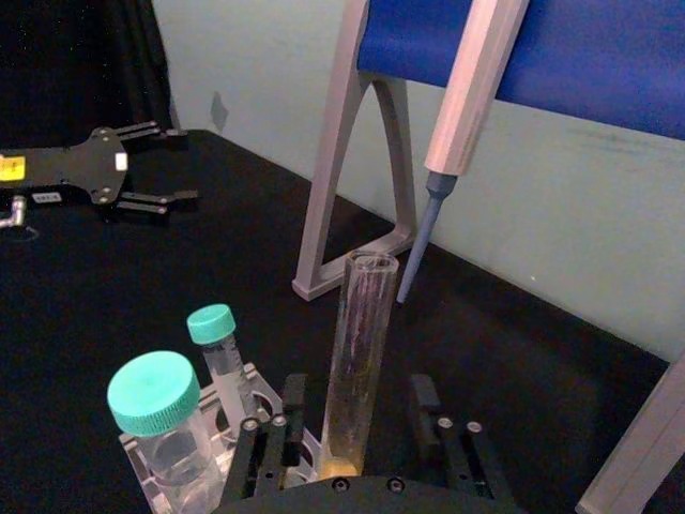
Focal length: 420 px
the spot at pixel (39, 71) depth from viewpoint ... 79.9 centimeters
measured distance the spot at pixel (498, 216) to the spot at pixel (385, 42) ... 20.9 centimeters
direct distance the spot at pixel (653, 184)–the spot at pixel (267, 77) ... 51.9 centimeters
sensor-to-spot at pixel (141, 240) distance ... 50.0 centimeters
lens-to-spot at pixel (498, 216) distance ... 42.2 centimeters
